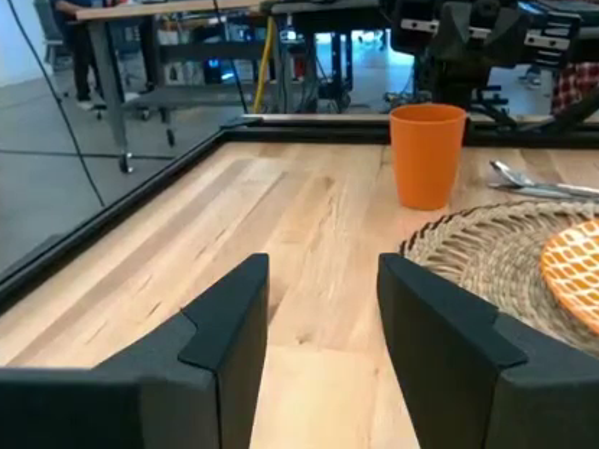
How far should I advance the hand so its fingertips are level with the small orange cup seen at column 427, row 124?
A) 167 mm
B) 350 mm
B)
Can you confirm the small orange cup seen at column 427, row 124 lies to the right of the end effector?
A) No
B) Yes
B)
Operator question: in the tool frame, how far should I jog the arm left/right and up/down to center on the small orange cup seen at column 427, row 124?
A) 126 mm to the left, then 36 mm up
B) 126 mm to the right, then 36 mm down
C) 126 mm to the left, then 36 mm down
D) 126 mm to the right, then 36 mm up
B)
